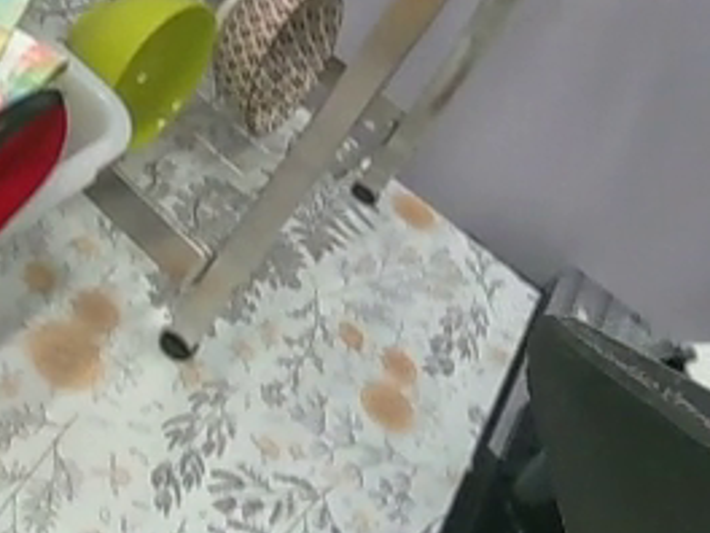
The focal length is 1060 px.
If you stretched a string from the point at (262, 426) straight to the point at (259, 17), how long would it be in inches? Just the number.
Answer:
10.5
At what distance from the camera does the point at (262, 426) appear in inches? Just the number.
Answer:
24.7
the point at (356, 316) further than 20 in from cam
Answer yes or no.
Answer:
yes
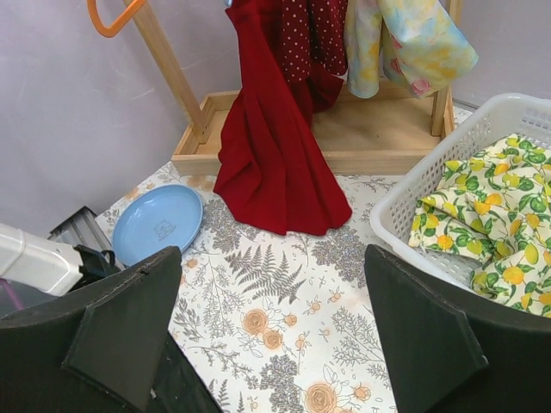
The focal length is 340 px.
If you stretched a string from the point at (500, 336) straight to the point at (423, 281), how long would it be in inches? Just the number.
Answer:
1.6
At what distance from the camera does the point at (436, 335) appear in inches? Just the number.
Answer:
3.3
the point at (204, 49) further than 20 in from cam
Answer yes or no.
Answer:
yes
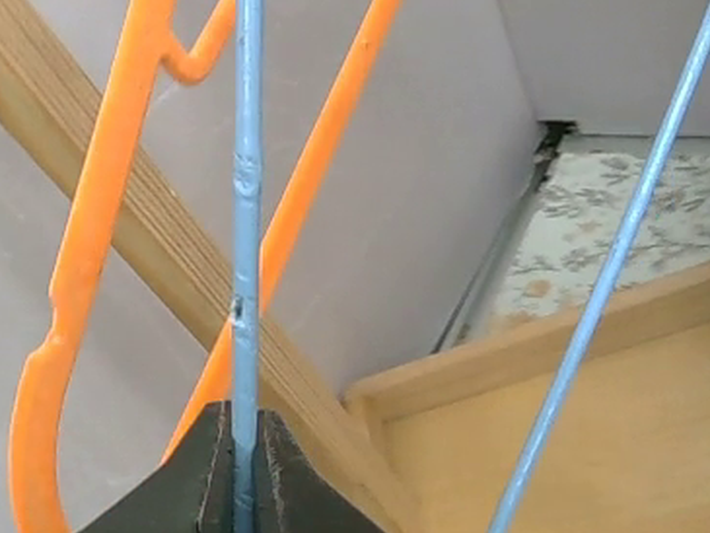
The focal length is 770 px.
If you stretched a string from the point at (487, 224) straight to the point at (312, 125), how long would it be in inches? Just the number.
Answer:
10.5
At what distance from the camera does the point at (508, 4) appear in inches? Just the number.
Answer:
26.7
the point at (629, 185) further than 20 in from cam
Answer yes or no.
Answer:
yes
